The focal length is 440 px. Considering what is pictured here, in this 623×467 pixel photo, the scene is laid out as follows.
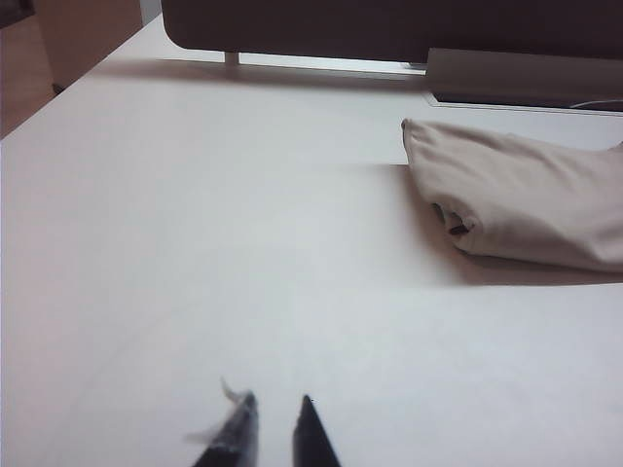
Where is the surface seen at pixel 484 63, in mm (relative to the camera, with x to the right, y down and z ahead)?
(266, -277, 718)

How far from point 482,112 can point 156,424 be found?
57.4 centimetres

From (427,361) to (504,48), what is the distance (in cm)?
62.9

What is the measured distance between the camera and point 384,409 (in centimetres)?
23.8

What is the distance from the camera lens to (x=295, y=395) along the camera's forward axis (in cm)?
24.2

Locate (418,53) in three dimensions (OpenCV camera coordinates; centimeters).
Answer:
(16.0, -29.4, 72.1)

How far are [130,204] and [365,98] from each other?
38.6 cm

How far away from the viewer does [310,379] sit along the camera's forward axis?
0.250 m

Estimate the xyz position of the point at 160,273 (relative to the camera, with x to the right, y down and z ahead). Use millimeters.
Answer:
(-113, 28, 314)

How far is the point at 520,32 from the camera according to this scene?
697mm

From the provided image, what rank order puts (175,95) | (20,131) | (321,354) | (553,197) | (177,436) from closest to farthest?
(177,436) → (321,354) → (553,197) → (20,131) → (175,95)

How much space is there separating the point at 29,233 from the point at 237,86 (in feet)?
1.291

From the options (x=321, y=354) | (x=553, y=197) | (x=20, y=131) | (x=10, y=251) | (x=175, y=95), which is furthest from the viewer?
(x=175, y=95)

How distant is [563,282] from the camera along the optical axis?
0.333 m

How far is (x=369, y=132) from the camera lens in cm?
54.1

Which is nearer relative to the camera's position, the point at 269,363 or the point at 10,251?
the point at 269,363

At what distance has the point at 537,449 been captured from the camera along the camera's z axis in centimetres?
22.5

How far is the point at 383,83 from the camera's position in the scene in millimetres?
708

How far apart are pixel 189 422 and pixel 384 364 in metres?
0.112

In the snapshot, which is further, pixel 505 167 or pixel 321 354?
pixel 505 167

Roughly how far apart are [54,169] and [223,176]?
0.516ft

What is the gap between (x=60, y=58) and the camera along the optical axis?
85.92 inches

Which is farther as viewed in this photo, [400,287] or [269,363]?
[400,287]
